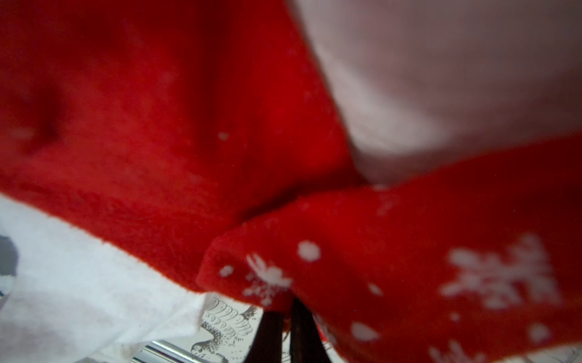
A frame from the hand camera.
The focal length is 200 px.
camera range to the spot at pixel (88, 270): 8.1 cm
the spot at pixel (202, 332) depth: 13.8 cm
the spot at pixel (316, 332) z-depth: 6.5 cm
